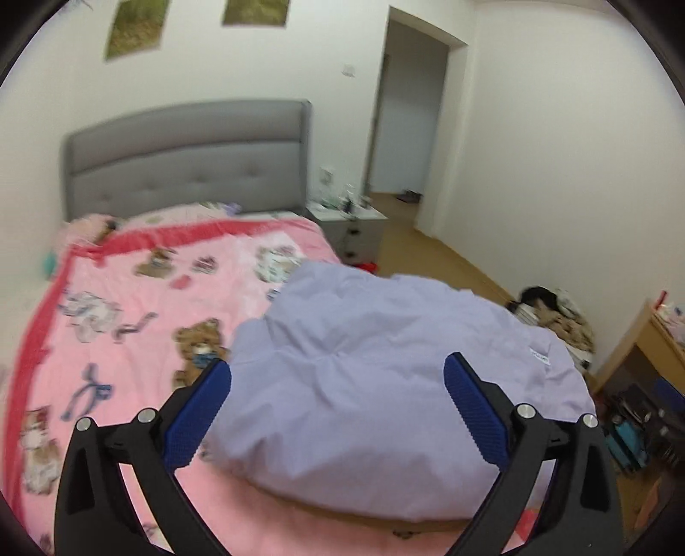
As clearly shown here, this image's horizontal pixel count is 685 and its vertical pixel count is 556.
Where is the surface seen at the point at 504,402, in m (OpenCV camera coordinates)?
(0.062, 0.043, 0.078)

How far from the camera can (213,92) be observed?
1.083 metres

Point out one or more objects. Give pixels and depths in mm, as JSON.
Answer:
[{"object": "bed", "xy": [128, 299], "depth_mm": 648}, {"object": "lilac garment", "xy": [385, 385], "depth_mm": 217}]

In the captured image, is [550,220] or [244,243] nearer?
[244,243]

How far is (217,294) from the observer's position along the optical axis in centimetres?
73.0

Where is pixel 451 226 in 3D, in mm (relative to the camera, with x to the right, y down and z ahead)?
(1076, -597, 2352)

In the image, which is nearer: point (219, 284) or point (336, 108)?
point (219, 284)

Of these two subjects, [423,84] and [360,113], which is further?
[423,84]

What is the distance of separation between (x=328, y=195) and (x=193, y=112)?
3.566ft

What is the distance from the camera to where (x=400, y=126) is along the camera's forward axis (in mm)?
3074

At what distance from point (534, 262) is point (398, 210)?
1.921m

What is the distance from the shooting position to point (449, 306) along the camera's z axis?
0.974ft

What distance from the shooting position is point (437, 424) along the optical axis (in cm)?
18.7

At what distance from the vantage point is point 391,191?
361.3 cm

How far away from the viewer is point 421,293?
31.8 centimetres

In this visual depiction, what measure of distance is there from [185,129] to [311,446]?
1.547 m

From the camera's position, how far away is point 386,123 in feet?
9.834

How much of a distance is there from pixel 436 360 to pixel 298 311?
16.7 centimetres
